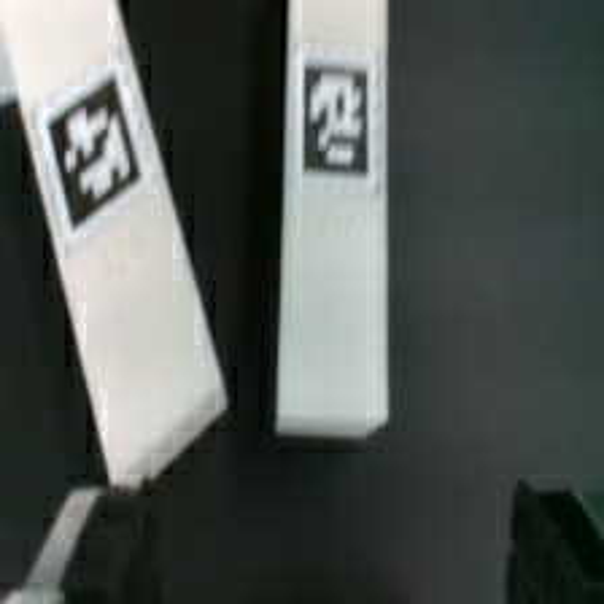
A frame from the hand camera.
> Does the gap between the lens and the surface at column 303, row 117 exceed 200 millimeters? Answer yes or no.
no
> For the log: distance between the surface at column 22, row 284 and the surface at column 235, row 206? [millimeters]
Roughly 72 millimeters.
> Looking at this photo, is the surface at column 22, row 284 or the surface at column 529, row 87 farther from where the picture was taken?
The surface at column 529, row 87 sits farther back.
> From the camera, how far is the surface at column 397, row 322? [millimeters]
Maybe 154 millimeters.
> The surface at column 438, row 146: less than 200 millimeters from camera? Answer yes or no.
yes
> If you stretched a string from the surface at column 397, row 322 straight to the surface at column 438, row 146, how long would it be? [millimeters]
Around 43 millimeters.
